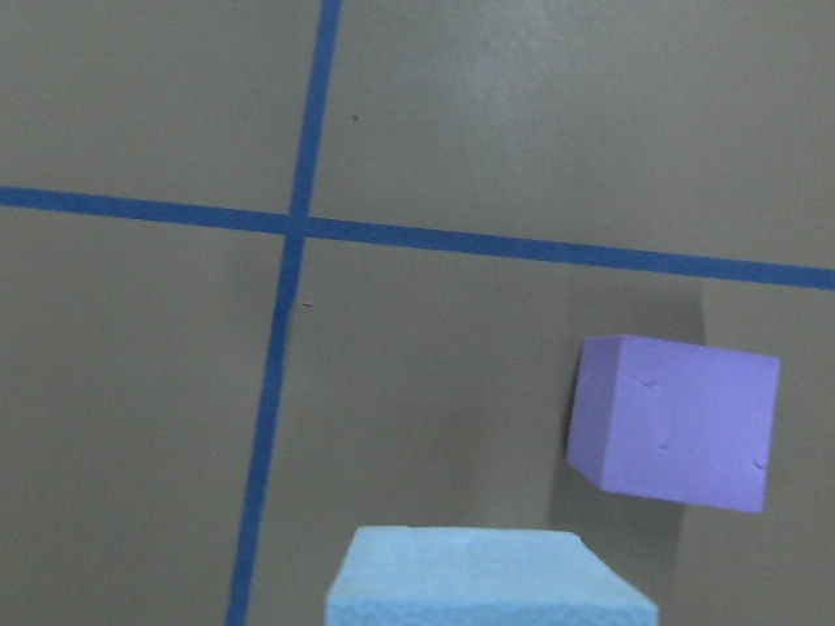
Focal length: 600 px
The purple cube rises 6.2 cm from the table.
